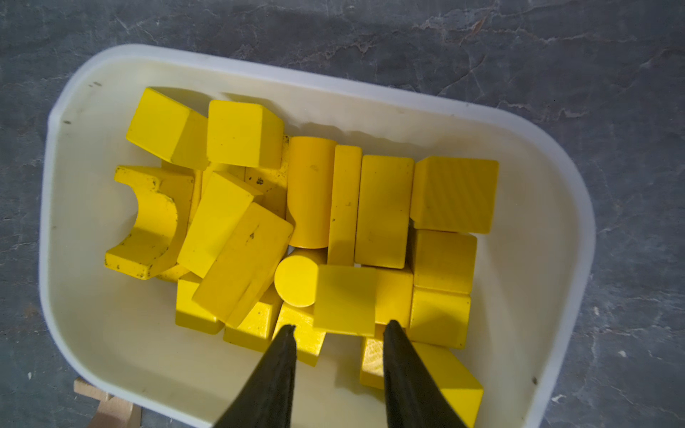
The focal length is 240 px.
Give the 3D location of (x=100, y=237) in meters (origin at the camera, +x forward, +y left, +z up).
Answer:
(0.154, 0.151, -0.018)

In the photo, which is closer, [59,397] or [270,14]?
[270,14]

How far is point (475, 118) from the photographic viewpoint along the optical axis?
3.79 inches

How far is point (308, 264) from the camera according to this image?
14.1cm

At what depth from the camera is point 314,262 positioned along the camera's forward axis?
140mm

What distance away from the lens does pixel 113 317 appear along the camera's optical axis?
0.143m

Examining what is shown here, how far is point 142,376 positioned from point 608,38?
320 millimetres

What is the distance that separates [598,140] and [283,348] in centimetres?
20.5

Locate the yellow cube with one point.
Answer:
[345, 300]

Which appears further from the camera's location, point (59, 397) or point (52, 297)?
point (59, 397)

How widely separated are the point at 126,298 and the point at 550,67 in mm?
296

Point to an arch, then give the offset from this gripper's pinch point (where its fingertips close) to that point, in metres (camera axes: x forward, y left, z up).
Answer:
[156,222], offset (0.058, 0.116, 0.042)

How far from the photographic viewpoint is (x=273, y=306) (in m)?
0.147

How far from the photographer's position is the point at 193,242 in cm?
15.0

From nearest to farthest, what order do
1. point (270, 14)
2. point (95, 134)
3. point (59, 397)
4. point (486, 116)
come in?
1. point (486, 116)
2. point (95, 134)
3. point (270, 14)
4. point (59, 397)

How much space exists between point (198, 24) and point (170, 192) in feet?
0.383

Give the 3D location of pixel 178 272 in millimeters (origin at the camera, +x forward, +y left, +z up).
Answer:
(161, 106, -41)

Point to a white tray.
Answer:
[333,83]

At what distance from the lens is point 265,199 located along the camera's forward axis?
15.2 centimetres

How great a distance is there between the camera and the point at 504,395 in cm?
10.8

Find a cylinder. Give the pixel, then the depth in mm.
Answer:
(311,193), 142 mm

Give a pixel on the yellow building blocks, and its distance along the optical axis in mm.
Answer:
(384, 211), 135 mm
